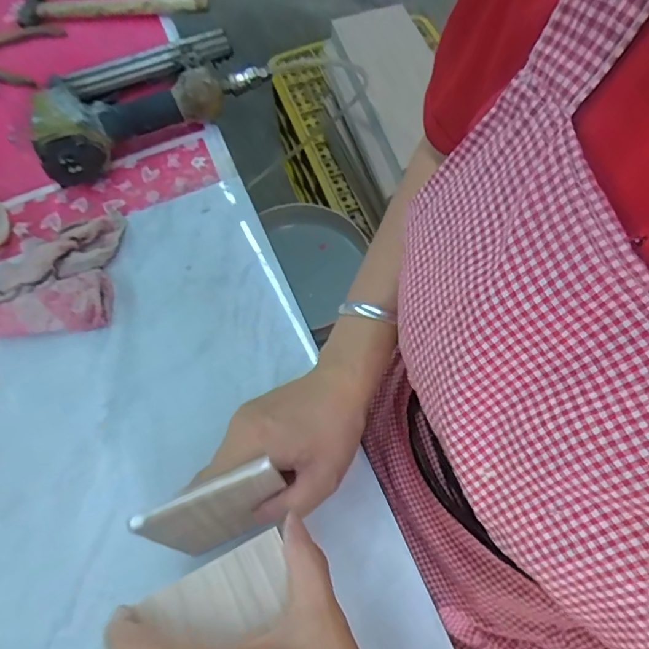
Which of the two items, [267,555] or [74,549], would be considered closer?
[267,555]

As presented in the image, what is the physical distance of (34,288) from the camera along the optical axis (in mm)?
439

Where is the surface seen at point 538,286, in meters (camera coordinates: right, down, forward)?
(0.077, -0.014, 0.178)

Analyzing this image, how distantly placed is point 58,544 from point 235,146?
1.216 m

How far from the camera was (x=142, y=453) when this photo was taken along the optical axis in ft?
1.297

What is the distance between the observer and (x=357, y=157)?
0.856 m

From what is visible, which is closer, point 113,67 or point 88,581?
point 88,581

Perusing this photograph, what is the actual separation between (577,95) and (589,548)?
0.529 feet

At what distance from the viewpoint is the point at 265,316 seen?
1.457 feet

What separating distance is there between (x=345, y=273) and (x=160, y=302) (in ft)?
1.596

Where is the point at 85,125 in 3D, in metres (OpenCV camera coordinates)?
(-0.242, -0.202, 0.496)

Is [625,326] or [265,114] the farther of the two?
[265,114]

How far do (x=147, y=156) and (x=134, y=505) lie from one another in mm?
366

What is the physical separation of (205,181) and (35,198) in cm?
18.9

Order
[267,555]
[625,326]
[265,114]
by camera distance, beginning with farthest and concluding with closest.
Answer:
[265,114] > [267,555] > [625,326]

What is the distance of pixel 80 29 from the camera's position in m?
0.667

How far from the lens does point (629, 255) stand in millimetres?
159

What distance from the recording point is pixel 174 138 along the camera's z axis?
544mm

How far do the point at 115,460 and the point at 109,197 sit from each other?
11.29 inches

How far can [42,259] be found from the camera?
45.0cm

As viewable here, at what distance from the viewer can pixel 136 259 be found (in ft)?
1.542

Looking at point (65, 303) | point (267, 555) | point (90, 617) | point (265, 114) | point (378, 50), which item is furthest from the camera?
point (265, 114)

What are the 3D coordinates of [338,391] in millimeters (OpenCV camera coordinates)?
(10, 45, 325)
